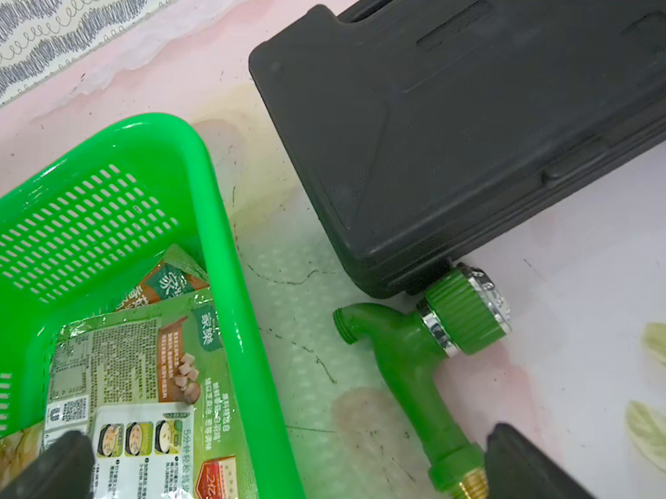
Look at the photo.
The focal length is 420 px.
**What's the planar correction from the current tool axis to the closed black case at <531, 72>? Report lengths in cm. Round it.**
right: 12 cm and up: 5 cm

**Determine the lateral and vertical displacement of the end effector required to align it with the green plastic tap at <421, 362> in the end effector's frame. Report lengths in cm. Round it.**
right: 7 cm and down: 7 cm

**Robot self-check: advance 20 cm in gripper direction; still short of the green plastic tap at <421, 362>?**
no

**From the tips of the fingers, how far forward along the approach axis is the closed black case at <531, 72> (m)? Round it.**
0.15 m

